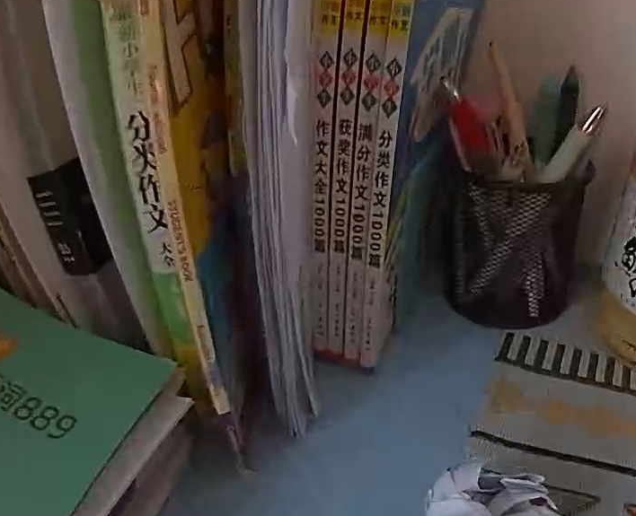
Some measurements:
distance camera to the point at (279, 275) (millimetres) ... 205
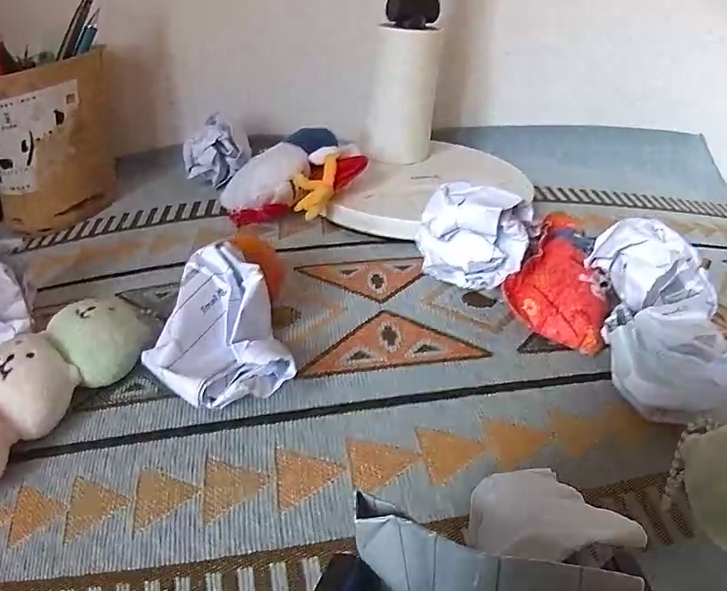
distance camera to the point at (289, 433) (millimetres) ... 201
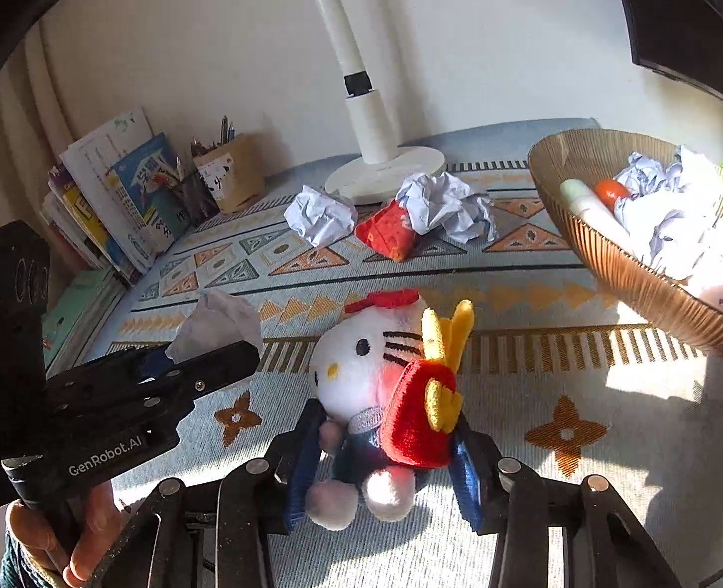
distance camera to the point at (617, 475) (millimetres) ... 87
